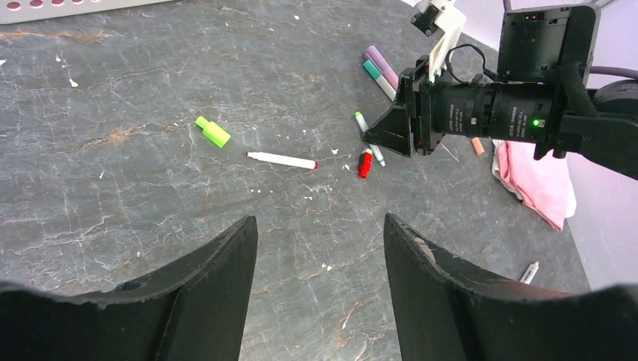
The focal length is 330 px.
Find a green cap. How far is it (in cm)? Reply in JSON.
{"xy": [213, 131], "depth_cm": 31.8}
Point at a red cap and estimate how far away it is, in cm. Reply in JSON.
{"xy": [365, 162], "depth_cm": 41.2}
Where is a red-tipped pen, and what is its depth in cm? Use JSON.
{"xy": [282, 160], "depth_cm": 35.4}
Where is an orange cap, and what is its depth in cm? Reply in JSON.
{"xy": [477, 145], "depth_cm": 58.6}
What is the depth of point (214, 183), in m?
0.31
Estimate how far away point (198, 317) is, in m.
0.08
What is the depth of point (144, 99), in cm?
30.3
